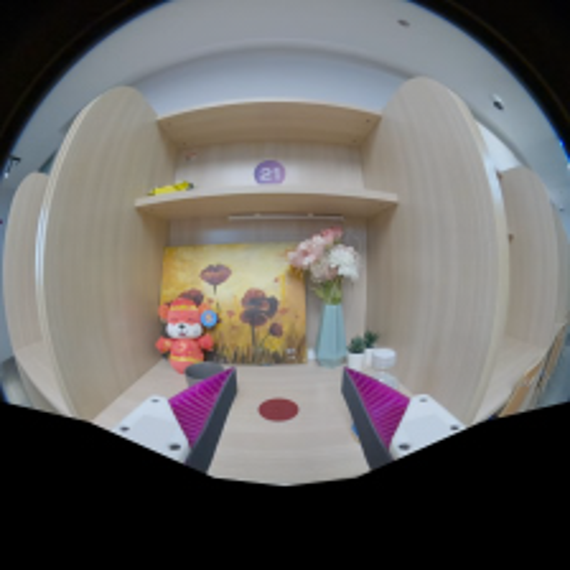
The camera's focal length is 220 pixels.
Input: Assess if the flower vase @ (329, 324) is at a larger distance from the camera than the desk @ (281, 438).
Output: yes
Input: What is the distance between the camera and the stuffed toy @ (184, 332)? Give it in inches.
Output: 22.9 in
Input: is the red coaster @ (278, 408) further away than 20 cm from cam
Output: yes
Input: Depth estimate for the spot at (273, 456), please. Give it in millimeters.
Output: 290 mm
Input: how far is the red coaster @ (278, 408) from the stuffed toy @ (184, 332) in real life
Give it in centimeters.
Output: 33.7 cm
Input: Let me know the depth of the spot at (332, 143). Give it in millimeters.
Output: 750 mm
